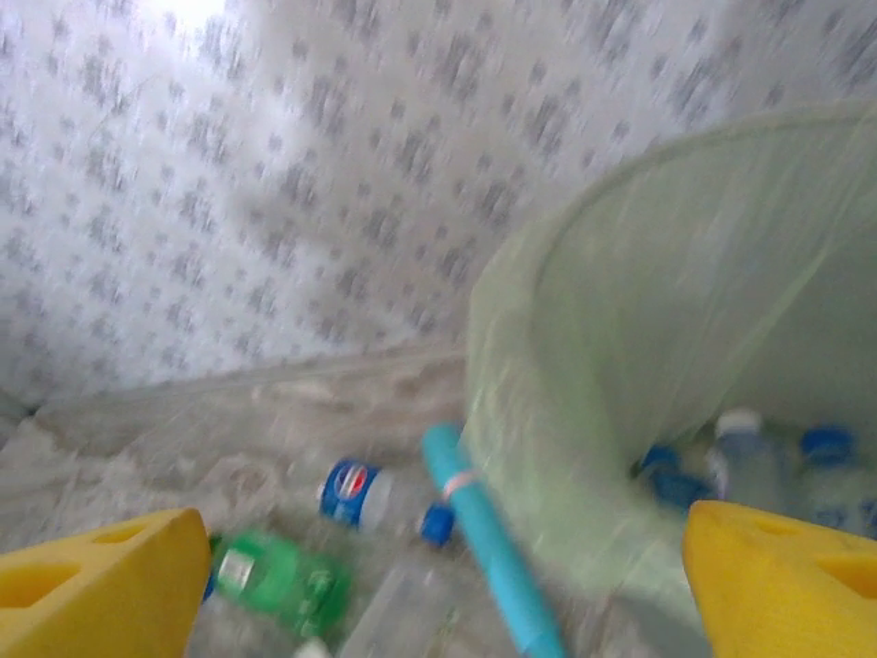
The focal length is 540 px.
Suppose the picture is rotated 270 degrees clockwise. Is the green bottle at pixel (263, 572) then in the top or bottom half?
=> Bottom
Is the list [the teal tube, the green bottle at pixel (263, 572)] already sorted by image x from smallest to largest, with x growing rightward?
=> No
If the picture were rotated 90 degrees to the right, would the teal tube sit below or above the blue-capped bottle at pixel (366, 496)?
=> Below
